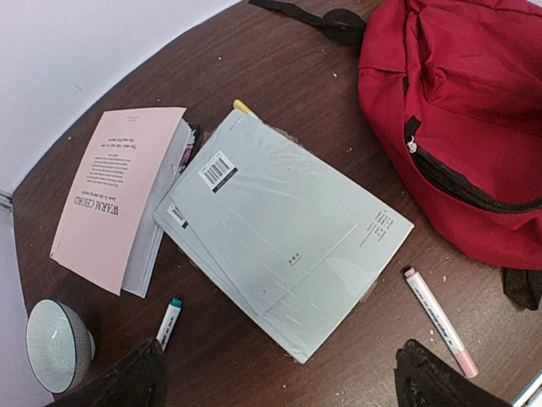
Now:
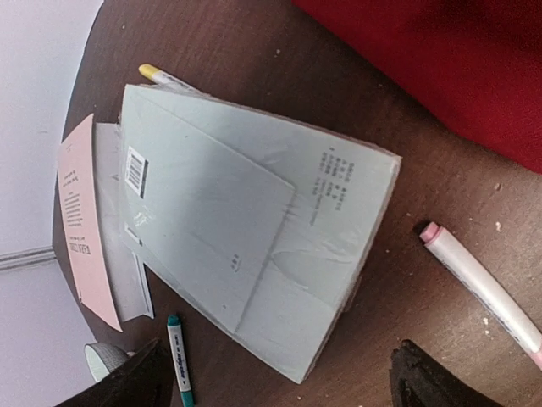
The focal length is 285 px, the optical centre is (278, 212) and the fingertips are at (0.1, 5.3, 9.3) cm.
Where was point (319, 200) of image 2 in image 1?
[369, 234]
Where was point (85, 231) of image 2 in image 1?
[120, 193]
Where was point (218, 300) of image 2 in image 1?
[259, 285]
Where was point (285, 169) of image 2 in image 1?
[355, 212]
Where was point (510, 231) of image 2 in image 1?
[450, 283]
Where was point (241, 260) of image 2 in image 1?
[300, 258]
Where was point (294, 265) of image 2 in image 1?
[339, 268]
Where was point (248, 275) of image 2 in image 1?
[302, 269]
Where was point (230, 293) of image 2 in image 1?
[276, 281]
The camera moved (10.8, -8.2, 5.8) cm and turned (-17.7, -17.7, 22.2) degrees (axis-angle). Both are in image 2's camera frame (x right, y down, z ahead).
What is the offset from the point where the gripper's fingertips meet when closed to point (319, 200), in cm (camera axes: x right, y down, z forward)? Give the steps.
In image 1: (369, 234)
Lens distortion: small
Corrected for the turn = (369, 234) rotated by (17.7, 17.7, -22.2) degrees = (469, 78)
Shift in x = 469 - 319 = 150 px
Pixels from centre = 469 - 278 = 191 px
Depth = (focal length * move right - pixels from centre * move ahead) / shift = (285 * 10.8 - 191 * 5.8) / 150 = (3078 - 1107.8) / 150 = 1970.2 / 150 = 13.1 cm
Right of the camera = (x - centre x) * depth / focal length = (319 - 278) * 13.1 / 285 = 1.9 cm
Down from the camera = (y - centre y) * depth / focal length = (200 - 212) * 13.1 / 285 = -0.6 cm
Offset = (right, down, depth) - fingertips = (1.9, -0.6, 13.1) - (0.1, 5.3, 9.3) = (1.8, -5.9, 3.8) cm
Is that point where the fingertips would close? no
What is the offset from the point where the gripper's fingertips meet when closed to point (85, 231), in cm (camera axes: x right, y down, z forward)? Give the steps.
In image 1: (120, 193)
Lens distortion: too large to triangulate
Estimated depth ≈ 25.3 cm
Right of the camera ≈ -20.3 cm
Down from the camera ≈ 2.1 cm
Offset = (right, down, depth) - fingertips = (-20.3, 2.1, 25.3) - (0.1, 5.3, 9.3) = (-20.4, -3.2, 16.0) cm
Is that point where the fingertips would close? no
